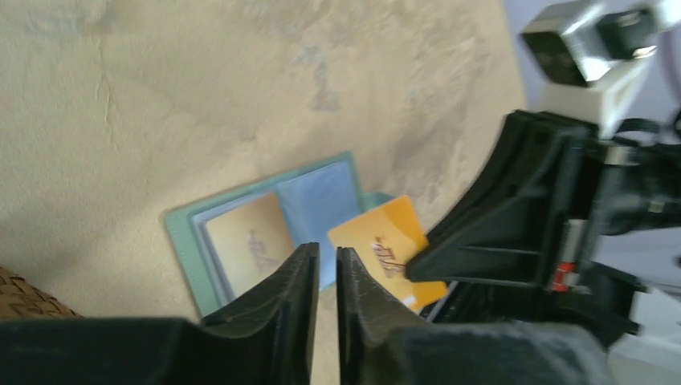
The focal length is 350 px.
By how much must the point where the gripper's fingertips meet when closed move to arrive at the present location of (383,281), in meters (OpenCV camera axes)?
(0.032, 0.031, 0.071)

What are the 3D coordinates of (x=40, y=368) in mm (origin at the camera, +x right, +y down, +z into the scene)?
(-27, 15, 30)

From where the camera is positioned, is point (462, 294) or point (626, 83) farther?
point (462, 294)

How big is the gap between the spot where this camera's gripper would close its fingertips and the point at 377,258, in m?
0.074

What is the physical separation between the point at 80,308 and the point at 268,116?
16.5cm

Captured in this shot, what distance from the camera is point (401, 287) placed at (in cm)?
22.5

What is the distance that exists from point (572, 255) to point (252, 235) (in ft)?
0.674

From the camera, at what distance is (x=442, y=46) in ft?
1.295

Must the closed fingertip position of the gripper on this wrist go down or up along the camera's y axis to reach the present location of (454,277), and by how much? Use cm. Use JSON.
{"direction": "down", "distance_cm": 2.9}

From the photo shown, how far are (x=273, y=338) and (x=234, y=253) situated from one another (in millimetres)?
196

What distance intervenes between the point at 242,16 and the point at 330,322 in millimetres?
253

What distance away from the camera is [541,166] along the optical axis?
0.621 feet

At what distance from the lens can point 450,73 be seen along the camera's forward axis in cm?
40.5

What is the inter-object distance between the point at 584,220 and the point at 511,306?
0.268 meters

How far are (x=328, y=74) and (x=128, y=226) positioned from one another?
188mm

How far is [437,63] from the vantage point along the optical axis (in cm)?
38.9

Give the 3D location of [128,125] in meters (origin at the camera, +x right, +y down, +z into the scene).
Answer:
(-0.127, -0.040, 0.201)

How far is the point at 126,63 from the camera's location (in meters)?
0.200

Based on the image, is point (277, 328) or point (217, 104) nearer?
point (277, 328)

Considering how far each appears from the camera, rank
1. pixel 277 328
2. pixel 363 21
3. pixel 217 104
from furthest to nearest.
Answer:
1. pixel 363 21
2. pixel 217 104
3. pixel 277 328

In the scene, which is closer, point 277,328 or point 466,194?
point 277,328

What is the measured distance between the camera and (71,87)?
0.184 metres

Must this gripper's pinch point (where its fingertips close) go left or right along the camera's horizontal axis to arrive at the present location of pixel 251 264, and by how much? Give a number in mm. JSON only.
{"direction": "left", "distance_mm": 59}

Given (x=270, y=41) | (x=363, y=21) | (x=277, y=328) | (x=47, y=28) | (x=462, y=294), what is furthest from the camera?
(x=462, y=294)

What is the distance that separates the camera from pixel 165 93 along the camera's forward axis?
214 mm

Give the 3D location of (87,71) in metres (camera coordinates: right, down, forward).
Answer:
(-0.142, -0.067, 0.188)

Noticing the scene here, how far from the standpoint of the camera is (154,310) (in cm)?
21.2
